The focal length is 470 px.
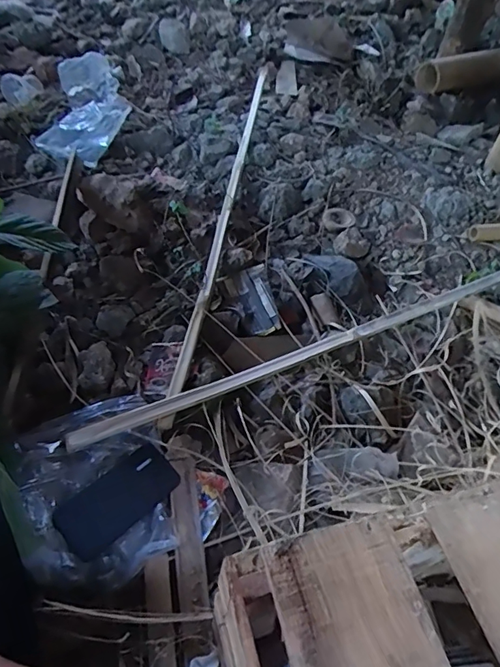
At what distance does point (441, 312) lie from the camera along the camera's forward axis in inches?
35.75

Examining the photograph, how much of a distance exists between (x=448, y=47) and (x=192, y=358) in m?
1.275

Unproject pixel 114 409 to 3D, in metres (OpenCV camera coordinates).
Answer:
(-0.200, 0.112, 0.689)

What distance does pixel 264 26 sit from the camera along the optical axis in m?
1.454

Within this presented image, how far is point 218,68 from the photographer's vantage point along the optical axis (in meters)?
1.304

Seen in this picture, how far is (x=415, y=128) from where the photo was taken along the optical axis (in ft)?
4.005

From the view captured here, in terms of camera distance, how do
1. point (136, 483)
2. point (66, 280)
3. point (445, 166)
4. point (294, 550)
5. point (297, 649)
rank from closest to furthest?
point (297, 649), point (294, 550), point (136, 483), point (66, 280), point (445, 166)

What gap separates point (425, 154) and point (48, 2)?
53.49 inches

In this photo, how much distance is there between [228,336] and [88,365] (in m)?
0.235

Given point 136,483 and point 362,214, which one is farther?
point 362,214

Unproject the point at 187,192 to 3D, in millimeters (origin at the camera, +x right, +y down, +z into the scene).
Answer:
(-136, -308, 1017)

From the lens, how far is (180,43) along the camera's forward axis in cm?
141.9

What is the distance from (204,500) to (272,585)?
0.387 meters

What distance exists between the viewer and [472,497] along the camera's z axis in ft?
1.109

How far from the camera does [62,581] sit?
547mm

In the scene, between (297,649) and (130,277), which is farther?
(130,277)

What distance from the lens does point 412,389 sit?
2.652 feet

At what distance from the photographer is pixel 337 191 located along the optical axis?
1044 millimetres

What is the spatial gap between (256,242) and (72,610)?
2.263 ft

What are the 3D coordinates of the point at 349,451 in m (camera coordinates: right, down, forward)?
(0.151, 0.180, 0.707)

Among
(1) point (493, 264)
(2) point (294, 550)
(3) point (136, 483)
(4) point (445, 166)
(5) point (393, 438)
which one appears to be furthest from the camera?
(4) point (445, 166)

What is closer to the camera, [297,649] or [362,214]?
[297,649]

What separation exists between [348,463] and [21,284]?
53.6cm
